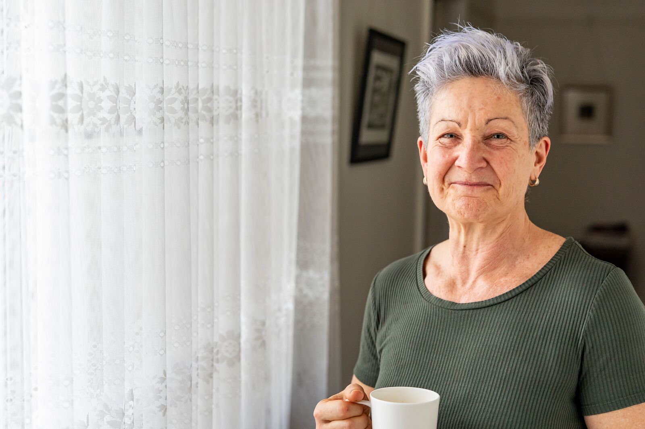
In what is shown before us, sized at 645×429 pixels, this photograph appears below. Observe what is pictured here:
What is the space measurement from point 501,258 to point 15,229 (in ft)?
2.67

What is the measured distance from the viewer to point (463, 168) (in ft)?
3.37

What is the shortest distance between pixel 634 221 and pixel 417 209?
3.73 ft

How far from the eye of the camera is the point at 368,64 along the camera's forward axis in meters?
2.46

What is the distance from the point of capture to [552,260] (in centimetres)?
104

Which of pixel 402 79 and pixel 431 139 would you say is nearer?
pixel 431 139

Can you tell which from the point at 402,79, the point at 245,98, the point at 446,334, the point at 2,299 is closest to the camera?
the point at 2,299

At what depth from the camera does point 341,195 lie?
2.42 metres

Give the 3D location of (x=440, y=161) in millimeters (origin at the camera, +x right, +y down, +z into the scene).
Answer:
(209, -94, 1060)

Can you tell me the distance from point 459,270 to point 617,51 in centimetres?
240

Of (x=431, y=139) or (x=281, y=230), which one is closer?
(x=431, y=139)

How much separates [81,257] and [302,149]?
1.00 m

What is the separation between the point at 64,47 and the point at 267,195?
0.73m

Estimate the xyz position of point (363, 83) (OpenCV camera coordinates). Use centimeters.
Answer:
(17, -54, 245)

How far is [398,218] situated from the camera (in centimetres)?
321

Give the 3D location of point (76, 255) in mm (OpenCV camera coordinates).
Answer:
(-412, 69, 1006)

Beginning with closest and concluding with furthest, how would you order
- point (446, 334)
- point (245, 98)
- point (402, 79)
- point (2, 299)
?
1. point (2, 299)
2. point (446, 334)
3. point (245, 98)
4. point (402, 79)

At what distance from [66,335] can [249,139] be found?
68cm

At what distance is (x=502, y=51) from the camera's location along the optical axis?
1.02 metres

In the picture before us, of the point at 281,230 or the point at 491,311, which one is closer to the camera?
the point at 491,311

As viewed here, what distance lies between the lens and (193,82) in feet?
4.12

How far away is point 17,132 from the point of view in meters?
0.90

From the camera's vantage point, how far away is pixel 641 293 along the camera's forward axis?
3.07 metres
